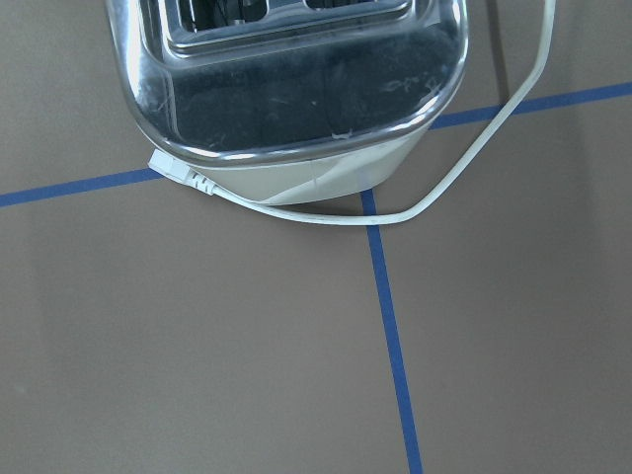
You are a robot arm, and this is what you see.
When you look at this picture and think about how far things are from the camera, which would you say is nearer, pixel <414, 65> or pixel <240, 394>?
pixel <414, 65>

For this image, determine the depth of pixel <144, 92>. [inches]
7.6 inches

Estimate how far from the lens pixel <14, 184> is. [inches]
15.0 inches

